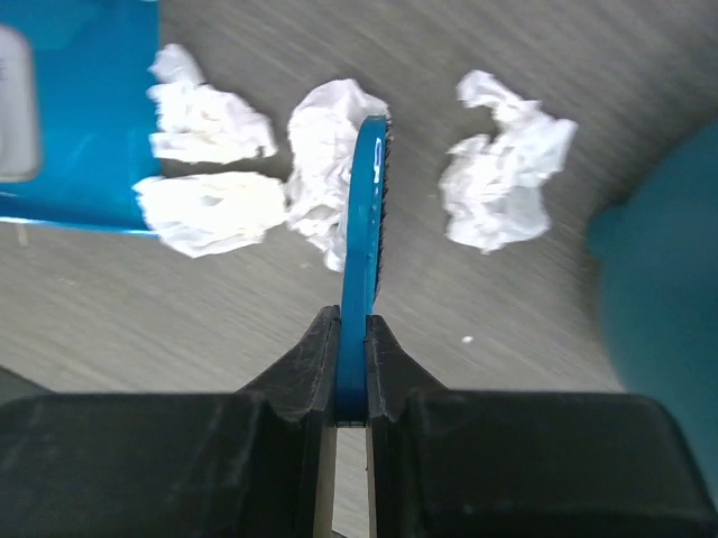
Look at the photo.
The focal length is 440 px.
Q: How far is the blue brush at x=365, y=191 from where the picture was taken?
A: about 157 millimetres
Q: What's the z-distance of the table at x=539, y=337 from the camera?
A: about 281 millimetres
Q: Measure the table at x=539, y=337 to the blue brush at x=365, y=191, straight line.
A: about 183 millimetres
Q: Compute the depth of pixel x=6, y=342 in camera coordinates.
A: about 283 millimetres
Q: Please tell me the depth of the paper scraps at x=214, y=206 as seen from the camera.
A: about 247 millimetres
Q: Would you say pixel x=599, y=122 lies more than 500 millimetres from where the camera is? Yes or no?
A: no
Q: Need depth of pixel x=478, y=306 from the camera.
A: about 274 millimetres
